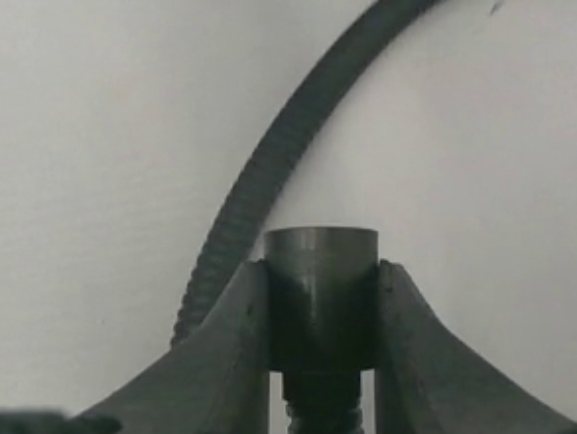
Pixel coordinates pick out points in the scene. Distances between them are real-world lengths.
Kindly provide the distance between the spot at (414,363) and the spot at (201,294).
approx 13.9 centimetres
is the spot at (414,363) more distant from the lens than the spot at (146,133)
no
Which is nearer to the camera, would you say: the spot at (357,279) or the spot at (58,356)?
Looks like the spot at (357,279).
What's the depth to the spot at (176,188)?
Somewhere near 24.7 centimetres.
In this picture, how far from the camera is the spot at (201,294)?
I'd estimate 22.7 centimetres.
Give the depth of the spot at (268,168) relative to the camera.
Roughly 24.3 centimetres.
